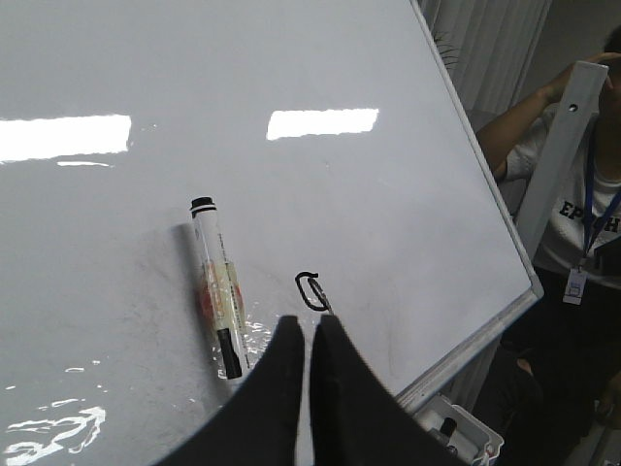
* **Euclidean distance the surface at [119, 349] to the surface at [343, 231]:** 22 cm
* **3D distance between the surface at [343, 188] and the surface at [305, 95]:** 10 cm
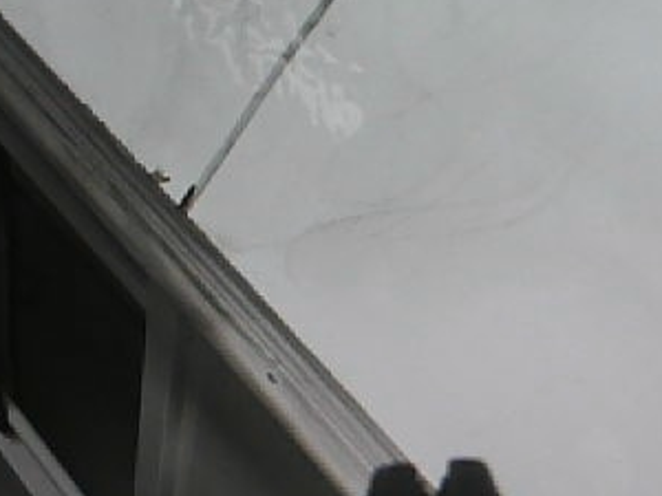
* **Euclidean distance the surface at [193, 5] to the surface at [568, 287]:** 15 cm
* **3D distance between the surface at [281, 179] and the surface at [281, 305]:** 4 cm
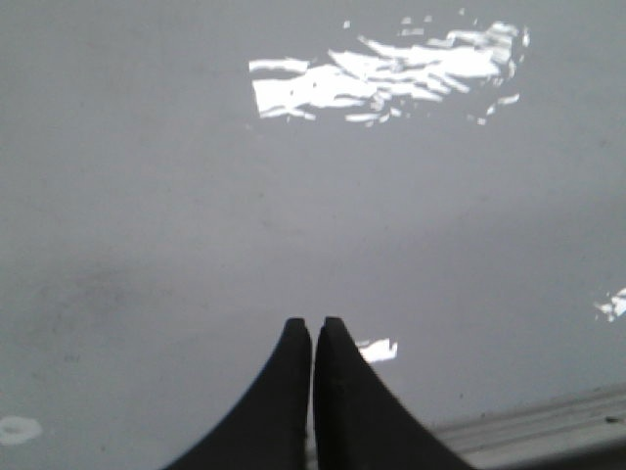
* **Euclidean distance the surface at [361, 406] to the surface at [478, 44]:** 19 cm
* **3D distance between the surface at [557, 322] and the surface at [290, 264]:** 11 cm
